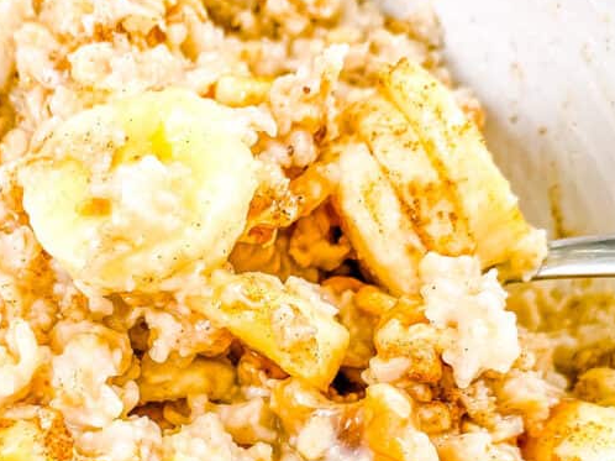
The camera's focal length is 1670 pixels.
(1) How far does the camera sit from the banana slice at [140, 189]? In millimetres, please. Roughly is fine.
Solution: About 219 millimeters
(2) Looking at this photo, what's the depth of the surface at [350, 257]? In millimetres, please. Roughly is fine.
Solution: About 246 millimeters
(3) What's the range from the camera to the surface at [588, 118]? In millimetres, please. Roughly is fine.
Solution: About 255 millimeters
